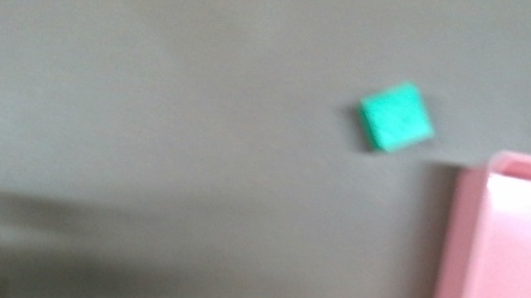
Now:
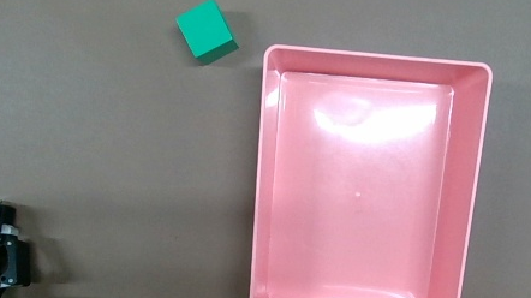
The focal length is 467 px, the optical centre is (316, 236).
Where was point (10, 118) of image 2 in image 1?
[125, 196]
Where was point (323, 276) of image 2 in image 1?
out of view
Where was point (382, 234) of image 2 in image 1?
out of view
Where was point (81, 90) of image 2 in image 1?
[219, 171]
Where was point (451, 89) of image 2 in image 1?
out of view
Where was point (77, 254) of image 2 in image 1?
out of view
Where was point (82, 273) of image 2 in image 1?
out of view
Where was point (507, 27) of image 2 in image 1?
out of view
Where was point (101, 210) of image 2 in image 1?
out of view
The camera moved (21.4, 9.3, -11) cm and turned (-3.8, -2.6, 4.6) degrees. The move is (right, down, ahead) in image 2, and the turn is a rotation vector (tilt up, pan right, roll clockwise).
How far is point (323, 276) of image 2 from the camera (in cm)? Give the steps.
Match in image 1: out of view, so can't triangulate
Depth by eye ≈ 63.1 cm
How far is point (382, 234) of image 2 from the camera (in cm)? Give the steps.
Match in image 1: out of view, so can't triangulate
Depth by eye ≈ 61.9 cm
